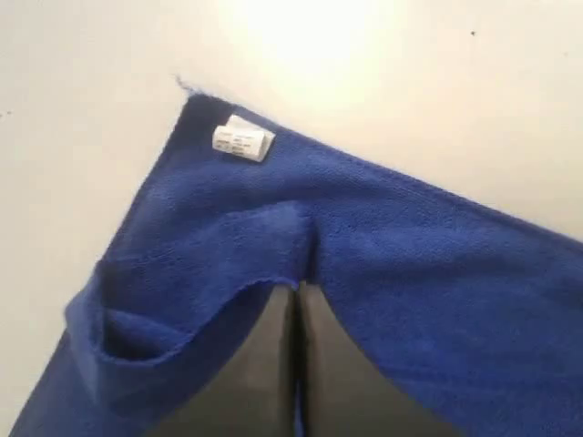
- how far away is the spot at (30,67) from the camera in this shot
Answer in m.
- Close to 0.292m.
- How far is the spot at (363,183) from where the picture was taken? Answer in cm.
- I'd say 20.2cm.
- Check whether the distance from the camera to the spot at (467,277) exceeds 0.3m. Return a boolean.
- False
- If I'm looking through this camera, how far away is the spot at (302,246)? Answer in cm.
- The spot at (302,246) sits about 19.6cm away.
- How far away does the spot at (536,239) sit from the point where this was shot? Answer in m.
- Approximately 0.177m.
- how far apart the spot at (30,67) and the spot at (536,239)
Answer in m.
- 0.305m or so.
